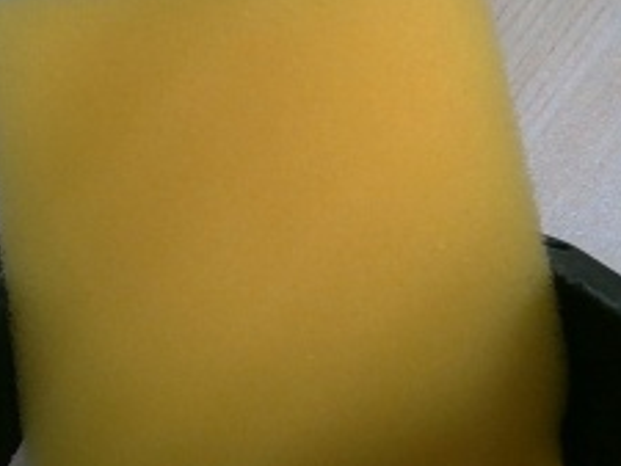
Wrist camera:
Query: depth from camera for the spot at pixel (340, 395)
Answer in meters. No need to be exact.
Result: 0.08 meters
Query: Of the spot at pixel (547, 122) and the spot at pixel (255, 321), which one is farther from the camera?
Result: the spot at pixel (547, 122)
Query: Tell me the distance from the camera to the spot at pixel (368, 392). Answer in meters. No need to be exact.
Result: 0.08 meters
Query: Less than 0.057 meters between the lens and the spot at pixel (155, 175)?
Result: no
